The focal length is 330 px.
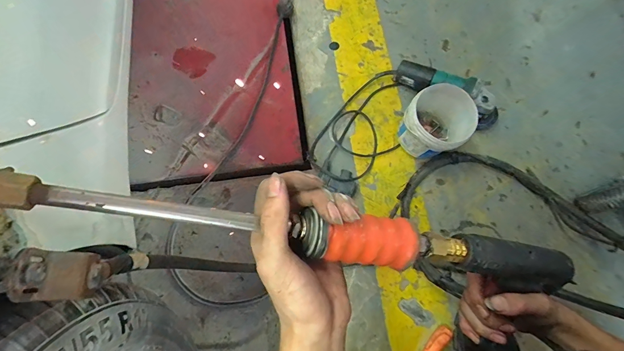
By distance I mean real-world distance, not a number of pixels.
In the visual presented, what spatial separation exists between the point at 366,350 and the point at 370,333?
0.03 metres

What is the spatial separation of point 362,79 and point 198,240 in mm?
580

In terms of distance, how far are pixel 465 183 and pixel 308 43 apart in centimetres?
56.0

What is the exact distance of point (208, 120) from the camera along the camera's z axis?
830 millimetres

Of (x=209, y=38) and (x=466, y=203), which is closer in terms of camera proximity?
(x=466, y=203)

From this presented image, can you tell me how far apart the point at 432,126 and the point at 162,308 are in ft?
2.33

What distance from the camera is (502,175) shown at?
82.5cm

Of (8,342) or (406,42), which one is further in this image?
(406,42)

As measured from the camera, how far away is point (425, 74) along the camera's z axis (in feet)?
2.65

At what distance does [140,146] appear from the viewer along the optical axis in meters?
0.81

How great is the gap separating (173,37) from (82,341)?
826mm

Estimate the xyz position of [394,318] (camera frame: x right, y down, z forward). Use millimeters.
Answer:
(179, 312, 710)

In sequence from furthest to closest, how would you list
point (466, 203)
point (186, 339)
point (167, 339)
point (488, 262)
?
point (466, 203) > point (186, 339) > point (167, 339) > point (488, 262)

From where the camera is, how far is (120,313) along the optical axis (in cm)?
38.5

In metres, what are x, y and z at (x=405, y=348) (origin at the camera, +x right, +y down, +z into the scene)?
(0.201, 0.371, 0.698)

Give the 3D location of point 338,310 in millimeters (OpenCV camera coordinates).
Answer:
(23, 117, 281)

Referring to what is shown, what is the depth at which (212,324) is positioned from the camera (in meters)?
0.70

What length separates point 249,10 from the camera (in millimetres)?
923

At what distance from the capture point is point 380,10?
941 mm

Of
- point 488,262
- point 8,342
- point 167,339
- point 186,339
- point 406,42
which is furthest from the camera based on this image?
point 406,42

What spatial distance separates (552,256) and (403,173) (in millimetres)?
443

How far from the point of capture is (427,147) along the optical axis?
726mm

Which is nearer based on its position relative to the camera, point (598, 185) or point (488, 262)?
point (488, 262)
